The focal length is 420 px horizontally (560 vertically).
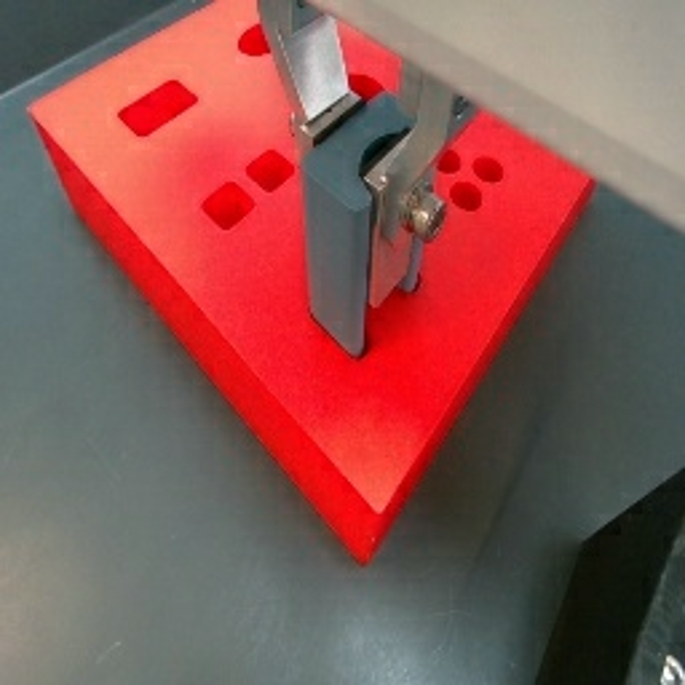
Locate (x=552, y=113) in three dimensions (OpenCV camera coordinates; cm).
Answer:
(3.3, -2.6, 6.2)

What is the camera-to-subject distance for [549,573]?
16.5 centimetres

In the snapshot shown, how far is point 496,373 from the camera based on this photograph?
206 mm

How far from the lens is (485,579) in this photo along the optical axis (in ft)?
0.533

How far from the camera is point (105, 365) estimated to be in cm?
19.8

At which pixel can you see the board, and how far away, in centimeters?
(295, 402), 13.8 centimeters

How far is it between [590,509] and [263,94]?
0.214 meters

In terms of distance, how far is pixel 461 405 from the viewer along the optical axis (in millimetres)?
176

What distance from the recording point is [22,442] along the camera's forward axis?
17.9cm

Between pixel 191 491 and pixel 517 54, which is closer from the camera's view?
pixel 517 54

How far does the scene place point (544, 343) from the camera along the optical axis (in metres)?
0.215

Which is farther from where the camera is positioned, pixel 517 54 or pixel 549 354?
pixel 549 354

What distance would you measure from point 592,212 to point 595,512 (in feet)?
0.508

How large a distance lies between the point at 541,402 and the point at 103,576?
0.647 feet

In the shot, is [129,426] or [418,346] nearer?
[418,346]

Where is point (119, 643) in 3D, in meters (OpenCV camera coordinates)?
(-0.077, 0.081, 0.147)

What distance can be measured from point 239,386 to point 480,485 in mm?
107

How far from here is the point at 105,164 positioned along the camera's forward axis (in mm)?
187
